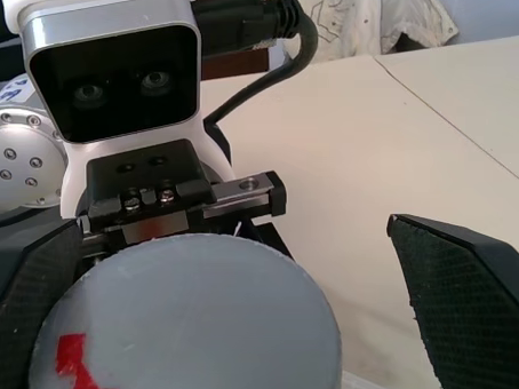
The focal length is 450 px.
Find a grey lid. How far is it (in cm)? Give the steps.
Pixel: (212, 332)
Edge pixels: (34, 353), (340, 353)
Apparent span = 340 - 34 = 306 px
Actual span ≈ 4.7 cm
Distance = focal length * actual span / apparent span = 450 * 4.7 / 306 = 6.9 cm
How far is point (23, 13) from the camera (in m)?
0.107
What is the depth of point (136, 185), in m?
0.136
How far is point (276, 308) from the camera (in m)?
0.074
